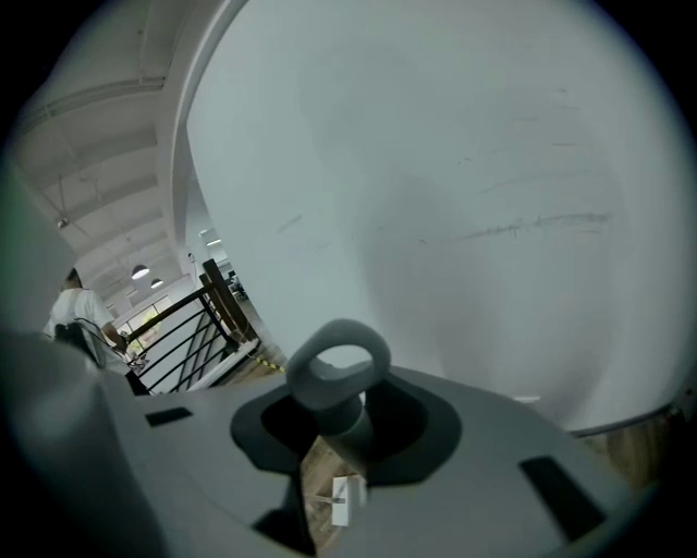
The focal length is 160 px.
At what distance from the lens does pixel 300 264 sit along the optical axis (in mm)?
480

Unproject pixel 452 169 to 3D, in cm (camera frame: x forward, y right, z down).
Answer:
(19.4, 15.4, -16.6)

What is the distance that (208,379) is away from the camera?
1.33 metres

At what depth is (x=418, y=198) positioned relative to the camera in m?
0.24

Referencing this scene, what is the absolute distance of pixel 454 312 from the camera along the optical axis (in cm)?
29.5

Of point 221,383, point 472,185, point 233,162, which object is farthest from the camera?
point 221,383

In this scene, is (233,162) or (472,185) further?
(233,162)

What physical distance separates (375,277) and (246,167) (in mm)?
518

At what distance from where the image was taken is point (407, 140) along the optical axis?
20.3 cm

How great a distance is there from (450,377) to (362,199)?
49.2 cm

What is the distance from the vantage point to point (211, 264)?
1.54 m

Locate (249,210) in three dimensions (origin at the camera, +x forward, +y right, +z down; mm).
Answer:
(495, -343, -243)

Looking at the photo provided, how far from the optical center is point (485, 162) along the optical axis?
0.16 m

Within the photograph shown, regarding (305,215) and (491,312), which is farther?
(305,215)

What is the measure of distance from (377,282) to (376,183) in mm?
203

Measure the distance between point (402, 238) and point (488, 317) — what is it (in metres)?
0.23

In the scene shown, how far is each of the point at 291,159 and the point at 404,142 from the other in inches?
10.18

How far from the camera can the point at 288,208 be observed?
399 mm

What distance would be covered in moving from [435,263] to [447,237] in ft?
0.17

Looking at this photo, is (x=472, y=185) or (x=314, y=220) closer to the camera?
(x=472, y=185)

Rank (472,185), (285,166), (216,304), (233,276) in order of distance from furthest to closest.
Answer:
(233,276)
(216,304)
(285,166)
(472,185)

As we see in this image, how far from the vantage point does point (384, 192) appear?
0.27 meters

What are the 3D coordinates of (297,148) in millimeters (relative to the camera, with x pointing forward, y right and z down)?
(301, -115, -296)
